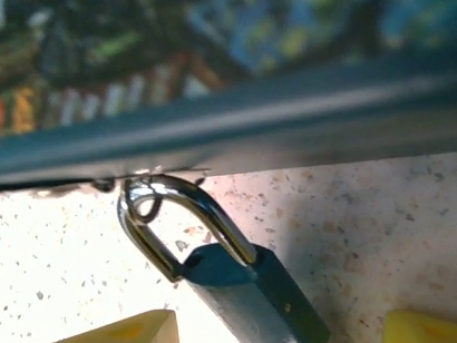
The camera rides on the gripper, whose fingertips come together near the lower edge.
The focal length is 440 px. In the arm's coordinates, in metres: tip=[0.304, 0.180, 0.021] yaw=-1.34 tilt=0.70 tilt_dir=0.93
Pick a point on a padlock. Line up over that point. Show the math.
Padlock: pixel (239, 276)
Spot straight below the gripper: (280, 331)
Offset right in the picture: about 0.000 m
Offset up in the picture: about 0.014 m
Picture right, in the arm's axes = (cos(yaw), sin(yaw)) = (cos(-1.34), sin(-1.34)) = (0.229, -0.973)
Picture up, in the arm's axes = (-sin(yaw), cos(yaw)) = (0.973, 0.229)
Move = offset right * picture right + offset up * picture up = 0.000 * (0.229, -0.973) + 0.014 * (0.973, 0.229) = (0.014, 0.003) m
Target = tip + move = (0.304, 0.180) + (0.014, 0.003) = (0.318, 0.183) m
Length of the move = sqrt(0.014^2 + 0.003^2) = 0.014 m
Lined up already (within 0.02 m)? 0.014 < 0.02, so yes
